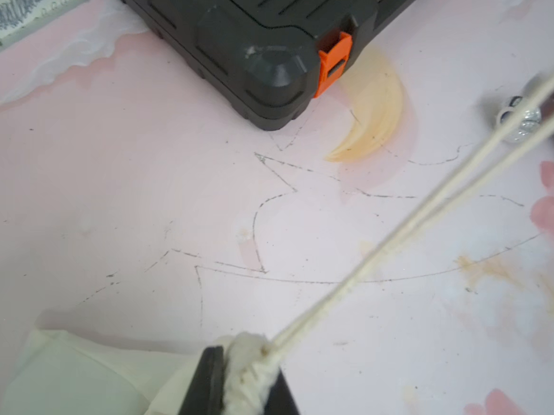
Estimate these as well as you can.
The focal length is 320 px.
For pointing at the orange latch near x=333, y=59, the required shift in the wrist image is up.
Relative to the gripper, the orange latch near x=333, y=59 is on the right.
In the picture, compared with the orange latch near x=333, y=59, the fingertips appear lower.
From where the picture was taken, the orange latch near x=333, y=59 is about 264 millimetres away.
